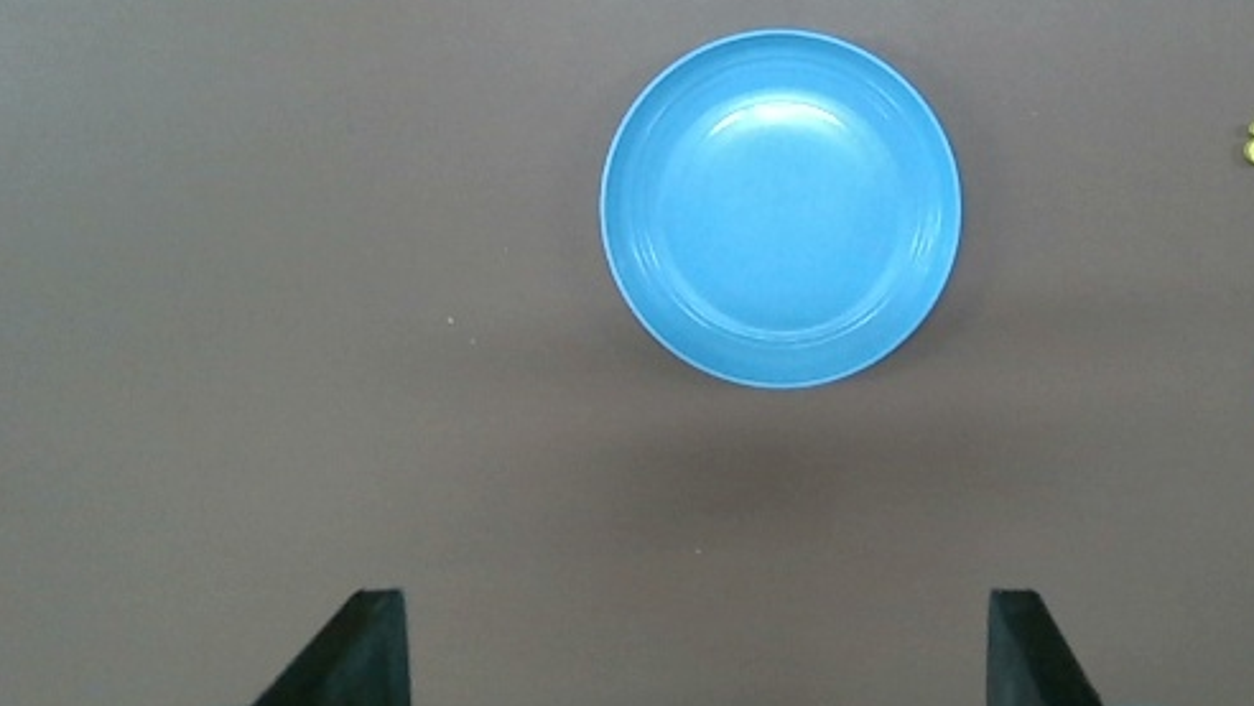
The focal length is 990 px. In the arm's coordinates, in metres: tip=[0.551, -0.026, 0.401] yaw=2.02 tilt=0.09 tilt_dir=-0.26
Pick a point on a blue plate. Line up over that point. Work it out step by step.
Blue plate: pixel (781, 207)
Going straight down, the gripper lands at: (787, 236)
Gap right in the image ~ -0.003 m
Gap up in the image ~ 0.016 m
Image right, in the arm's axes = (cos(yaw), sin(yaw)) = (cos(2.02), sin(2.02)) = (-0.434, 0.901)
Image up, in the arm's axes = (-sin(yaw), cos(yaw)) = (-0.901, -0.434)
Move = gap right * image right + gap up * image up = -0.003 * (-0.434, 0.901) + 0.016 * (-0.901, -0.434) = (-0.013, -0.010) m
Target = tip + move = (0.551, -0.026) + (-0.013, -0.010) = (0.538, -0.036) m
Distance to move = sqrt((-0.013)**2 + (-0.010)**2) = 0.016 m
Lined up before moving (within 0.02 m)? 0.016 < 0.02, so yes
